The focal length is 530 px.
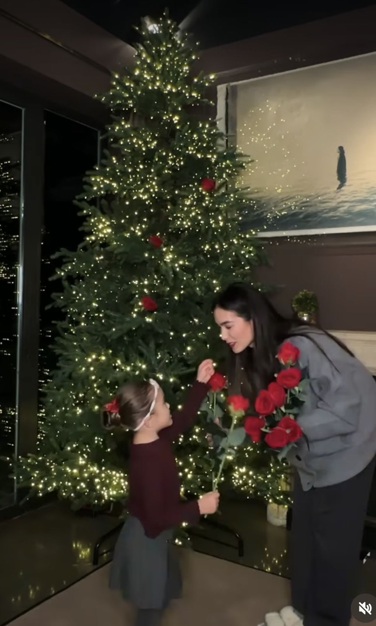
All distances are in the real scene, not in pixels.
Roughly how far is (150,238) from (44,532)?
1854 mm

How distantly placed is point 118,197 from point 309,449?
1.84m

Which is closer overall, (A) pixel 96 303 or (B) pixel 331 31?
(A) pixel 96 303

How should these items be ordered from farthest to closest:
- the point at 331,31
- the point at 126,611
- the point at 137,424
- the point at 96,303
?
the point at 331,31
the point at 96,303
the point at 126,611
the point at 137,424

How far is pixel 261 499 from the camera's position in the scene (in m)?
3.50

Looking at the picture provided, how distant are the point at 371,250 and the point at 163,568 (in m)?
2.22

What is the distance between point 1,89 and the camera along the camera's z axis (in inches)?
126

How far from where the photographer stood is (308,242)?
11.2 ft

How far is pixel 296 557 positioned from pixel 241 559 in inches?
34.8

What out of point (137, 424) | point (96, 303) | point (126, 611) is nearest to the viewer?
point (137, 424)

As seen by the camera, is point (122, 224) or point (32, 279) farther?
point (32, 279)

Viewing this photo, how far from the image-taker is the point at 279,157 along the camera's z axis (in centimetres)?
347

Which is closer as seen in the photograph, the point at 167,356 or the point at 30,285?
the point at 167,356

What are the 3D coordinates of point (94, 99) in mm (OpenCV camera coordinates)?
(-620, -1419, 3500)

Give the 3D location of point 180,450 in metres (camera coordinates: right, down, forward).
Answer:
(-0.04, 0.75, 2.88)

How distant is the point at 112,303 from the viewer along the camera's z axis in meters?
2.83

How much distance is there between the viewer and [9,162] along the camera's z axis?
336cm

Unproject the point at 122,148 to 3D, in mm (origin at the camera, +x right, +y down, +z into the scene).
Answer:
(-363, -912, 2908)

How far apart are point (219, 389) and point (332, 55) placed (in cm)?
250

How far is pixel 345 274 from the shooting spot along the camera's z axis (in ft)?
10.8

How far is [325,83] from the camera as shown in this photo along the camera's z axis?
329 cm

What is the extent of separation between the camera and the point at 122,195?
2.90 m

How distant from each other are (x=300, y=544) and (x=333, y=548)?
0.21 meters
